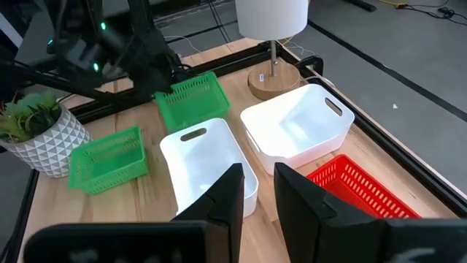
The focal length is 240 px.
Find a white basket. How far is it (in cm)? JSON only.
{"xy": [297, 130], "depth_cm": 54.9}
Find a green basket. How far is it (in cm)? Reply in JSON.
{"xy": [107, 161], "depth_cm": 54.9}
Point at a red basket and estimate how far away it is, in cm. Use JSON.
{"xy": [339, 176], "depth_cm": 44.5}
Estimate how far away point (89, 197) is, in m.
0.50
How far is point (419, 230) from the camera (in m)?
0.04
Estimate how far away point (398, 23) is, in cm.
256.6
